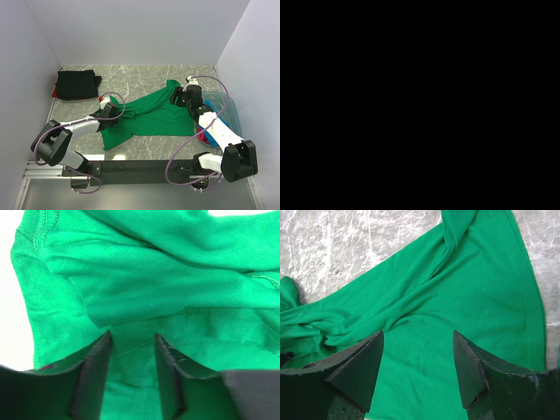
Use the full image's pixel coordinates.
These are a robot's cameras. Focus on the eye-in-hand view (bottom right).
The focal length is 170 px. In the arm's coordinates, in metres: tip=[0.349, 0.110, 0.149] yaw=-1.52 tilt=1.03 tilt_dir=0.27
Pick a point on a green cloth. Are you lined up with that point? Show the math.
Green cloth: pixel (463, 297)
Going straight down, the gripper lands at: (449, 335)
Error right in the image ≈ 0.024 m
Error up in the image ≈ 0.060 m
Image right, in the arm's axes = (cos(yaw), sin(yaw)) = (cos(-1.52), sin(-1.52)) = (0.051, -0.999)
Image up, in the arm's axes = (-sin(yaw), cos(yaw)) = (0.999, 0.051)
Move = error right · image right + error up · image up = 0.024 · (0.051, -0.999) + 0.060 · (0.999, 0.051) = (0.061, -0.021) m
New position = tip + move = (0.349, 0.110) + (0.061, -0.021) = (0.410, 0.089) m
Length of the move = √(0.061² + (-0.021)²) = 0.065 m
Lined up (within 0.02 m)? 0.065 ≥ 0.02, so no
